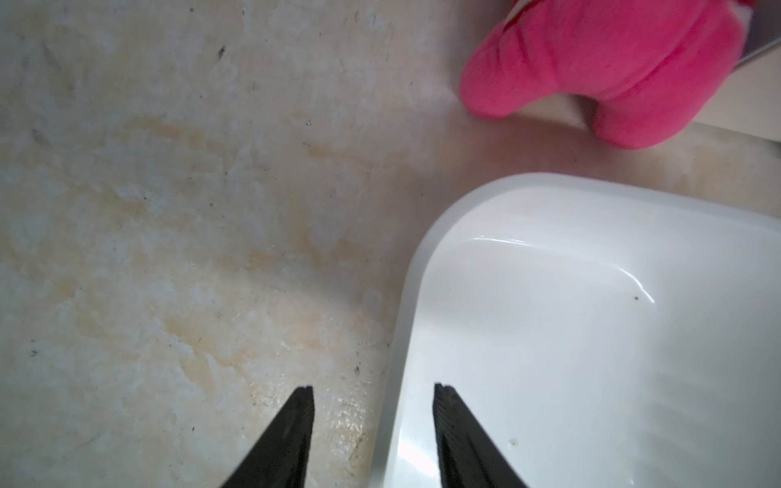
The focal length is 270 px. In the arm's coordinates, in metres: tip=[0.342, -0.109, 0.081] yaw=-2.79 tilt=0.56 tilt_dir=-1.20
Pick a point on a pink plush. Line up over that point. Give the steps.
Pink plush: at (612, 71)
Going straight down, the gripper lands at: (381, 346)
Offset right in the image ~ 0.093 m
Offset up in the image ~ 0.115 m
Image right, in the arm's axes = (cos(yaw), sin(yaw)) = (cos(-2.79), sin(-2.79)) = (-0.939, -0.344)
Image up, in the arm's axes = (-sin(yaw), cos(yaw)) = (0.344, -0.939)
Move = offset right * image right + offset up * image up = 0.093 * (-0.939, -0.344) + 0.115 * (0.344, -0.939) = (-0.048, -0.140) m
Goal = tip + move = (0.342, -0.109) + (-0.048, -0.140) = (0.294, -0.249) m
Distance to move = sqrt((-0.048)**2 + (-0.140)**2) = 0.148 m
Already lined up (within 0.02 m)? 0.148 >= 0.02, so no
